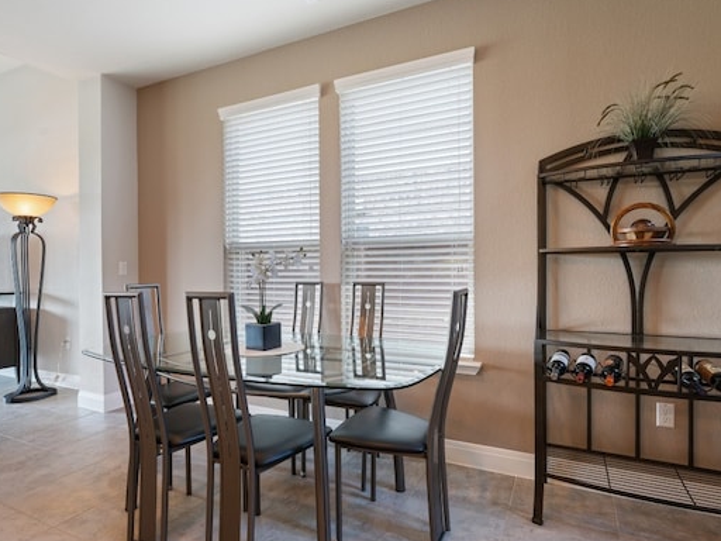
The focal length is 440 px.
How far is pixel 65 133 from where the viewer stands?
14.2 ft

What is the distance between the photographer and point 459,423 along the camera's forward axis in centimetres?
271

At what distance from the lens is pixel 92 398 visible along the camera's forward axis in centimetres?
380

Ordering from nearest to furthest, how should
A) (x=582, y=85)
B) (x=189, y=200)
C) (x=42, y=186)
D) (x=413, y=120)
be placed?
(x=582, y=85) < (x=413, y=120) < (x=189, y=200) < (x=42, y=186)

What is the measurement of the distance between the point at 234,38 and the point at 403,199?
1751mm

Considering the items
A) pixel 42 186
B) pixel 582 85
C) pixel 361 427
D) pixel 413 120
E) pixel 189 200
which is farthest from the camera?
pixel 42 186

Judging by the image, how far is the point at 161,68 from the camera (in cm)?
368

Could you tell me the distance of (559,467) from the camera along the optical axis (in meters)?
2.31

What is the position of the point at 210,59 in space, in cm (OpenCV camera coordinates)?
(-120, -169, 354)

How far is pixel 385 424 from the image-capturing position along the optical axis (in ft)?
6.48

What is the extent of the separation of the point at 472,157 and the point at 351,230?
939 millimetres

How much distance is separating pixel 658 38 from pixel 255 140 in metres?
2.64

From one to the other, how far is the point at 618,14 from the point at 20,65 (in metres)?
5.49

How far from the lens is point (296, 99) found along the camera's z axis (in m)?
3.22

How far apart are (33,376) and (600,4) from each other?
5718 millimetres

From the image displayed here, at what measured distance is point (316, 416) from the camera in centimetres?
170

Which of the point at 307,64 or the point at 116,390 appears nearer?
the point at 307,64

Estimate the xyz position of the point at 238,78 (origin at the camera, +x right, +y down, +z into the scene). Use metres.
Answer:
(-0.97, -1.54, 3.54)

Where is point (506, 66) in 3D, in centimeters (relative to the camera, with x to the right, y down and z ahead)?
(85, -118, 255)

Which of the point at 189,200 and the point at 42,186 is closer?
the point at 189,200

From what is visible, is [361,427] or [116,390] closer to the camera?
[361,427]

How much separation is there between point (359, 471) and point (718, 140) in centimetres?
253

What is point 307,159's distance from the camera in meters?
3.22
